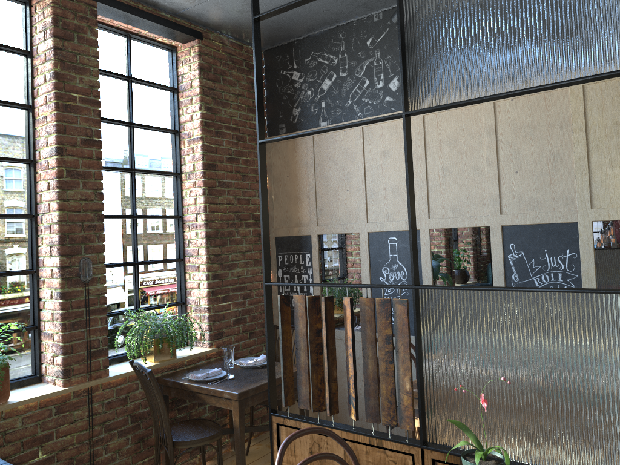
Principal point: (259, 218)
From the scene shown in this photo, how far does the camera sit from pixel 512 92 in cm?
180

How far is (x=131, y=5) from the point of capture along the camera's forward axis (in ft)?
12.0

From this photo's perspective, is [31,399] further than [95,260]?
No

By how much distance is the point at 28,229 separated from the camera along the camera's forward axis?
3.30 metres

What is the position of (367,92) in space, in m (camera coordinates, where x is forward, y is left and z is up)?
(4.13, -0.83, 0.98)

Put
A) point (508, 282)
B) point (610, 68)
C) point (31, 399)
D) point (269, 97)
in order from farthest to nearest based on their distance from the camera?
point (269, 97) > point (508, 282) > point (31, 399) > point (610, 68)

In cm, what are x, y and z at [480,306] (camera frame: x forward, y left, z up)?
(190, -79, -31)

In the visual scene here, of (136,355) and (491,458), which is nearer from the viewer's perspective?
(491,458)

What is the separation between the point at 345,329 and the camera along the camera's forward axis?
2.24m

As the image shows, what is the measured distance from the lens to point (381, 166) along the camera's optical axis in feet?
13.2

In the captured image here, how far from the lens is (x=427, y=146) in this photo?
12.5 ft

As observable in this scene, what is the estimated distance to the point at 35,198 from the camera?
3297 mm

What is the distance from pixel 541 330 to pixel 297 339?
0.99 meters

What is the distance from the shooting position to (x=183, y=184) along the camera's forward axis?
4238 millimetres

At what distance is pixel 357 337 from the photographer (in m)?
4.15

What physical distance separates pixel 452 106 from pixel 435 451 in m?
1.27

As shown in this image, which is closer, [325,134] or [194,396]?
[194,396]

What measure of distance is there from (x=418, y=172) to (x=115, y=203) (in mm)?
2177

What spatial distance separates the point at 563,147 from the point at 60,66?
3095 mm

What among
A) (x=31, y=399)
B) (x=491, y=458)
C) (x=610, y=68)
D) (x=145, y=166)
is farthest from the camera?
(x=145, y=166)

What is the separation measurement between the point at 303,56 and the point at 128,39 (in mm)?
1446

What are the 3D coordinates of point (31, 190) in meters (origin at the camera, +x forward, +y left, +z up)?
(3.31, 1.41, 0.18)

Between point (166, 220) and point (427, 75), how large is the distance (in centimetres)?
260
